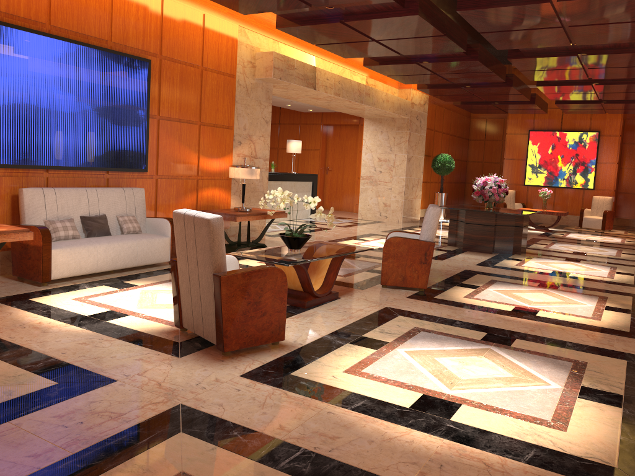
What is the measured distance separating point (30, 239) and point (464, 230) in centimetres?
704

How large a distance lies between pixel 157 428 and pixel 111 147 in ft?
15.6

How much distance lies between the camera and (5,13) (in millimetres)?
5548

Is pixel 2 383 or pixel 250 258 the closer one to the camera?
pixel 2 383

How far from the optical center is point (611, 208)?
51.3 ft

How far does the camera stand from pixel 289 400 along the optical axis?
311cm

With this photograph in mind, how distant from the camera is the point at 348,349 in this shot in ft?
13.3

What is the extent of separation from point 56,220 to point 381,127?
10214 millimetres

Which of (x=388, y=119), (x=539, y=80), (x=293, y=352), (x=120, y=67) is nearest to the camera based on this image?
(x=293, y=352)

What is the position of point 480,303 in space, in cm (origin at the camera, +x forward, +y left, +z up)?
(576, -171, -92)

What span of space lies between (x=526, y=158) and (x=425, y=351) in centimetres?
1459

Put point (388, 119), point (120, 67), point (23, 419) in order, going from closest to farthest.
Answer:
point (23, 419)
point (120, 67)
point (388, 119)

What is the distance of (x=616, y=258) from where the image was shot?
32.4 ft

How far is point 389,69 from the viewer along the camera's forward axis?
1061cm

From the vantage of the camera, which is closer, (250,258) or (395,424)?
(395,424)

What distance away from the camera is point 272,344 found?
4.02 metres

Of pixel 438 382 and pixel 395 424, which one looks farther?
pixel 438 382

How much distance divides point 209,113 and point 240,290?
5063 millimetres

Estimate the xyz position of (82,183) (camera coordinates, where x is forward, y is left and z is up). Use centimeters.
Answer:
(647, 276, 38)

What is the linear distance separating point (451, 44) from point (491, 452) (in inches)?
269

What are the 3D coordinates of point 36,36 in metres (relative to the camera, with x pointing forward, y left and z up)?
(5.77, 2.95, 1.89)

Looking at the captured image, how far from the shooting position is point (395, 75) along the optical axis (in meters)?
11.3

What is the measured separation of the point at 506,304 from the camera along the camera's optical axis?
5774mm
